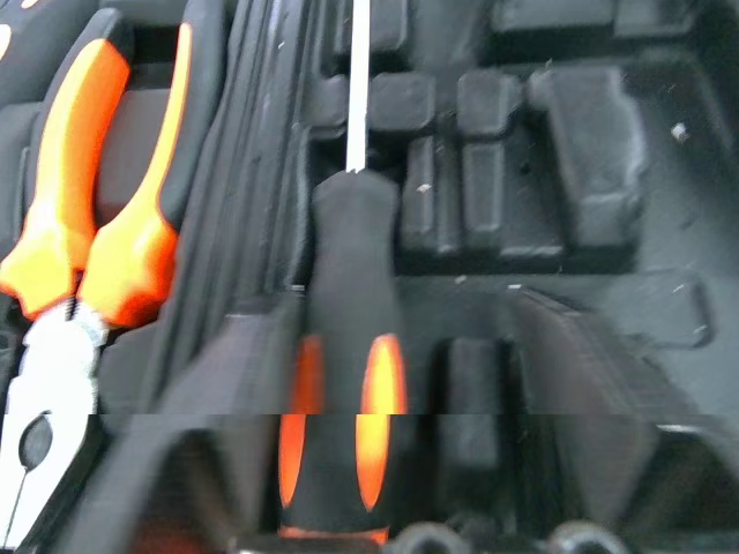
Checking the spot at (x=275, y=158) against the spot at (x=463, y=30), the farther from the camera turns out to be the spot at (x=463, y=30).
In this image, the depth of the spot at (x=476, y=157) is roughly 0.11 m.
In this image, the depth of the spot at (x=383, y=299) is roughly 0.10 m.
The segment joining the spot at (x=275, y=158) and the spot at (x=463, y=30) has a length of 0.07 m.
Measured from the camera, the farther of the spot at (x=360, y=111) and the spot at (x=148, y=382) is the spot at (x=360, y=111).
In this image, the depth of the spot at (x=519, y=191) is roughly 0.11 m.
